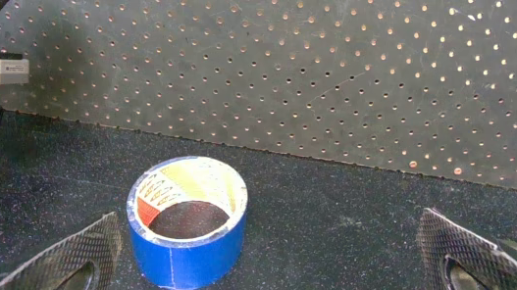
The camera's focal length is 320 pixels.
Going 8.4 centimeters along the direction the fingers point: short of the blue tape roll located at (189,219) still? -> Yep
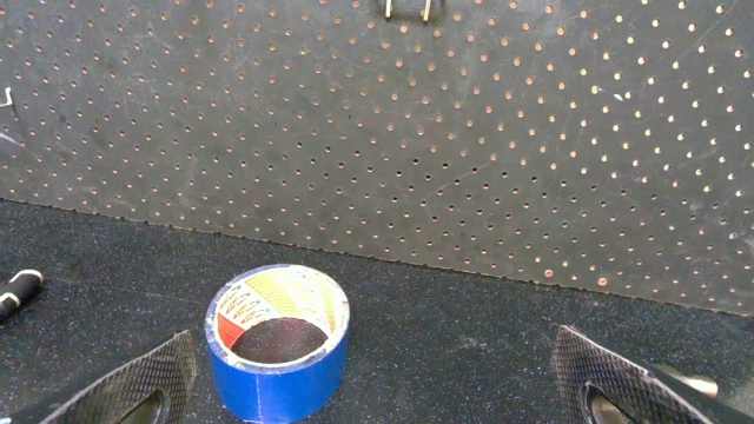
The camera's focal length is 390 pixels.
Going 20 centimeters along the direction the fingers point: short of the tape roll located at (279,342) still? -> Nope
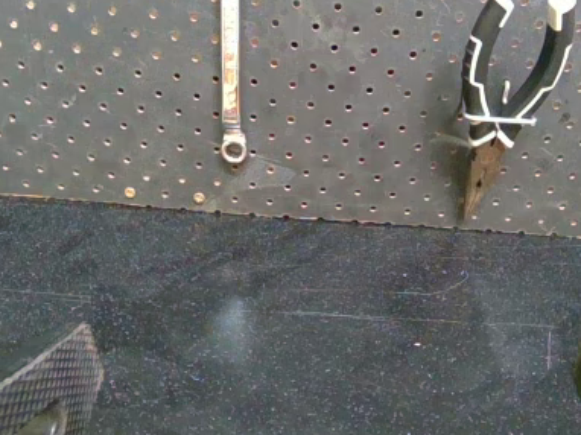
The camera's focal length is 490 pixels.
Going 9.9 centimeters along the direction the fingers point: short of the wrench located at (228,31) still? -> Yep
